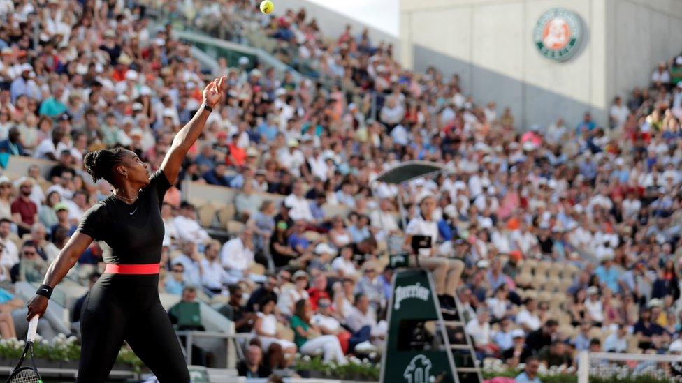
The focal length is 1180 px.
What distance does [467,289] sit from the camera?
1892 centimetres

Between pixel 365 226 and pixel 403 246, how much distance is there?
5954 millimetres

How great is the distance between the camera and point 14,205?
14102 mm

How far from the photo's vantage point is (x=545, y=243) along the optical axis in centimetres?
2408

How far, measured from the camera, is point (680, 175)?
2706 cm

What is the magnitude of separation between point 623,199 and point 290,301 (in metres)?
13.3

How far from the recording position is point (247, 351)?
14.1 metres

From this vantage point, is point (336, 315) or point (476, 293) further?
point (476, 293)

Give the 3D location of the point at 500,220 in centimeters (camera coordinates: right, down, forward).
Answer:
(320, 57, 2356)

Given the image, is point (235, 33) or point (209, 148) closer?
point (209, 148)

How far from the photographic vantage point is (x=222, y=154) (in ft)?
60.9

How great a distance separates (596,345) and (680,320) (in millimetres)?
3388

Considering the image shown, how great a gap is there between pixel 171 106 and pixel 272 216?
93.0 inches

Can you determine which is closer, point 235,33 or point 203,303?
point 203,303

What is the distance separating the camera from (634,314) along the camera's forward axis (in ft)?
73.0

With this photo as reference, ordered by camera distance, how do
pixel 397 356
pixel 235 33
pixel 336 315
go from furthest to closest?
1. pixel 235 33
2. pixel 336 315
3. pixel 397 356

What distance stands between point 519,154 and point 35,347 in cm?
1765

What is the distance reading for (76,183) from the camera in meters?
15.0

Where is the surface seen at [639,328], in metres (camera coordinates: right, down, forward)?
(5.27, 2.42, 20.80)

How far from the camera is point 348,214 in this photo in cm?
2005

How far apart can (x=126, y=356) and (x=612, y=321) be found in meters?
11.5

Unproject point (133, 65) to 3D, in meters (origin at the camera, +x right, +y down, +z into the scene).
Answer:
(-3.39, -2.07, 19.25)

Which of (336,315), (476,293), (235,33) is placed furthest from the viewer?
(235,33)
